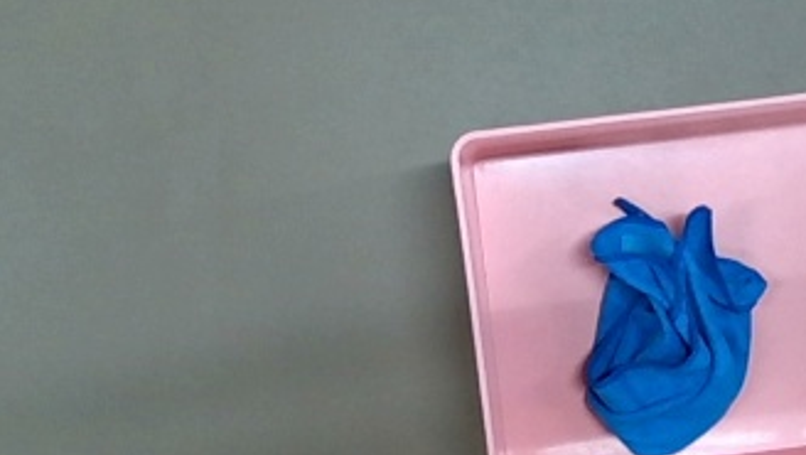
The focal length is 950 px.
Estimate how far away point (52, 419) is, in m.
0.64
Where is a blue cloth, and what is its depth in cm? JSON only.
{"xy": [674, 333], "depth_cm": 58.4}
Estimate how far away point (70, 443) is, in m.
0.64
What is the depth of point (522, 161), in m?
0.61
